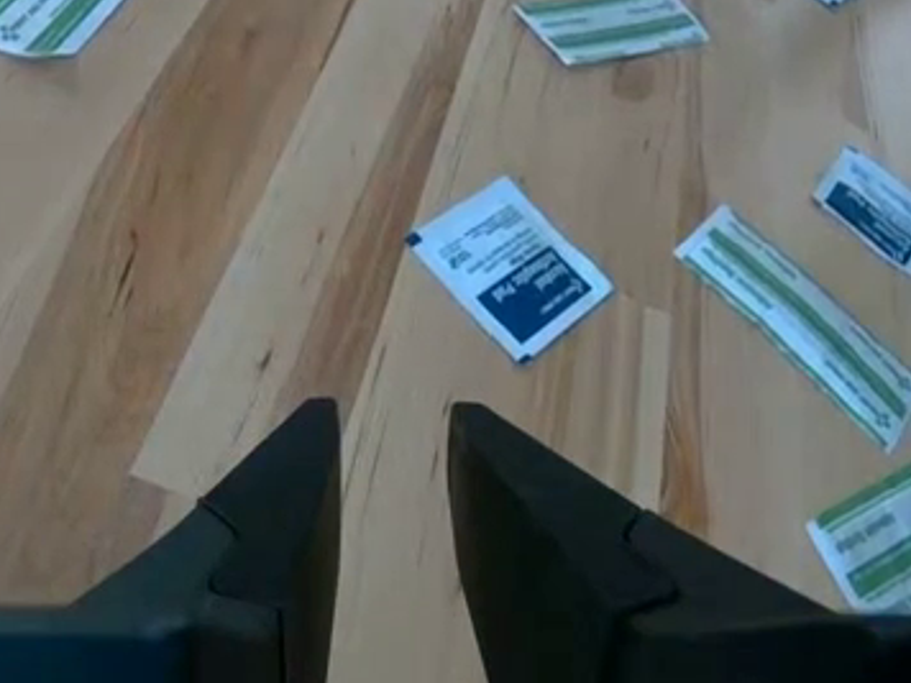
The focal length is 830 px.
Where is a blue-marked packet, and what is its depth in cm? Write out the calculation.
Location: (523, 282)
Edge pixels: (451, 208), (570, 327)
Span in the image = √((570 - 451)² + (327 - 208)²) = 168 px
Real span ≈ 5.1 cm
Depth = focal length × real span / span in the image = 830 × 5.1 / 168 = 25.2 cm
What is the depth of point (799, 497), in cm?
23.7
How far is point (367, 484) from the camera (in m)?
0.201
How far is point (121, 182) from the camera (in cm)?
22.6
